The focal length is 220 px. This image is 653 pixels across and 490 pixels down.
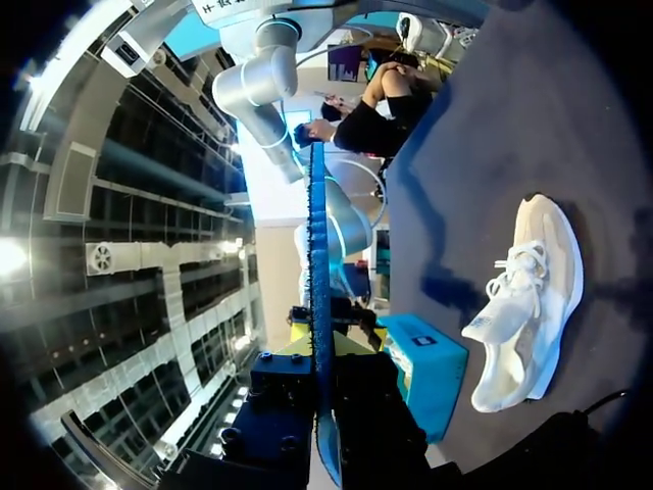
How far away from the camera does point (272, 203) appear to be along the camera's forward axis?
80.91 inches

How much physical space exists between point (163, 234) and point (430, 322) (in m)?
5.415

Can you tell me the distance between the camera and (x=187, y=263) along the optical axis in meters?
4.831

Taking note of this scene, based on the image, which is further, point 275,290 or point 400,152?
point 275,290

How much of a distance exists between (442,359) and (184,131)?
6.206 m

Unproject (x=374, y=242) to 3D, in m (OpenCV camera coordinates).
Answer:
(0.430, -0.067, 1.805)

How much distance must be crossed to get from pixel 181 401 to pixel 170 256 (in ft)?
12.664

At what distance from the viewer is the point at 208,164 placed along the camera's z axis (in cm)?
515.5

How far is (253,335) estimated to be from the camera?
24.239 ft

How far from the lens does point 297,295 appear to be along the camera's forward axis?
100.26 inches

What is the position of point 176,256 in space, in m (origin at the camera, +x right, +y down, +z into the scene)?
(-3.682, 0.159, 4.447)

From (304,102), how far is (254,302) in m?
6.764

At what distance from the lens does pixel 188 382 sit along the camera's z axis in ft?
13.542

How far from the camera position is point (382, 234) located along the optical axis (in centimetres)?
187.1

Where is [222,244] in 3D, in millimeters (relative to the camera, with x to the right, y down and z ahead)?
(-3230, -186, 6349)

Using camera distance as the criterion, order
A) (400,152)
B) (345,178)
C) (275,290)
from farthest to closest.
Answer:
(275,290), (345,178), (400,152)

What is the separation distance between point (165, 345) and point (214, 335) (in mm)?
2022

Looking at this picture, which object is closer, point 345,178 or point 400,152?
point 400,152

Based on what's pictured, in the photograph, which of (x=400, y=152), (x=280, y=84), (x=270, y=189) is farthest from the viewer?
(x=270, y=189)

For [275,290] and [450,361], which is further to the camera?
[275,290]

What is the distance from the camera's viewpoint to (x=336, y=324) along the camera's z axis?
1.069 feet

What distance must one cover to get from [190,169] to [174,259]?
2.293 meters

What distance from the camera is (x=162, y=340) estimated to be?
3.684 m
